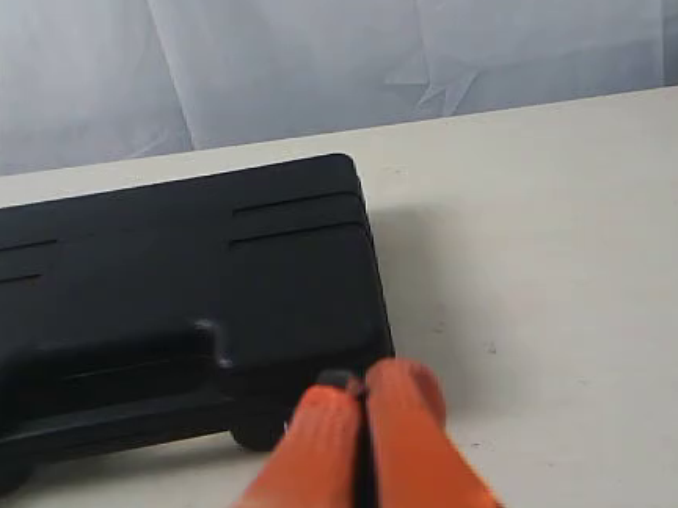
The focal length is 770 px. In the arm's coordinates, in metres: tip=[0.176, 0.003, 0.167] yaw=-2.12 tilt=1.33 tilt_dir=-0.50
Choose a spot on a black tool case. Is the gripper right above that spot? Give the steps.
Black tool case: at (134, 298)
Where the gripper would land: below the picture
Gap right in the picture ≈ -0.144 m
Gap up in the picture ≈ 0.230 m
Picture right, in the arm's axes = (cos(yaw), sin(yaw)) = (cos(-2.12), sin(-2.12)) = (-0.522, -0.853)
Picture up, in the arm's axes = (-sin(yaw), cos(yaw)) = (0.853, -0.522)
Move = gap right × picture right + gap up × picture up = -0.144 × (-0.522, -0.853) + 0.230 × (0.853, -0.522) = (0.271, 0.003) m
Goal = tip + move = (0.176, 0.003) + (0.271, 0.003) = (0.447, 0.006) m
Distance to move = √(0.271² + 0.003²) = 0.271 m
Lined up (within 0.02 m)? 0.271 ≥ 0.02, so no
